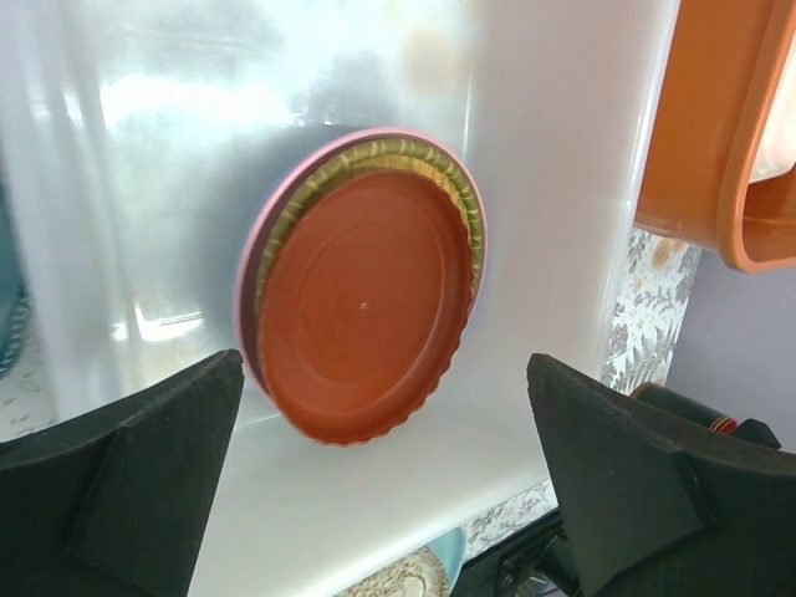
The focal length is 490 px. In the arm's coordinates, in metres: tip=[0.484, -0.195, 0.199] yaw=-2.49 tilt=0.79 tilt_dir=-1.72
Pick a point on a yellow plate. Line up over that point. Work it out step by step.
Yellow plate: at (386, 152)
Where the gripper would land: (208, 247)
Error right in the picture ~ 0.094 m
Error up in the picture ~ 0.052 m
Picture right, in the arm's axes = (cos(yaw), sin(yaw)) = (cos(-2.49), sin(-2.49)) = (-0.795, -0.606)
Picture up, in the arm's axes = (-sin(yaw), cos(yaw)) = (0.606, -0.795)
Move = error right * picture right + error up * picture up = 0.094 * (-0.795, -0.606) + 0.052 * (0.606, -0.795) = (-0.043, -0.098) m
New position = tip + move = (0.484, -0.195) + (-0.043, -0.098) = (0.441, -0.293) m
Length of the move = sqrt((-0.043)**2 + (-0.098)**2) = 0.107 m
Lined up before the move (within 0.02 m)? 0.107 >= 0.02, so no
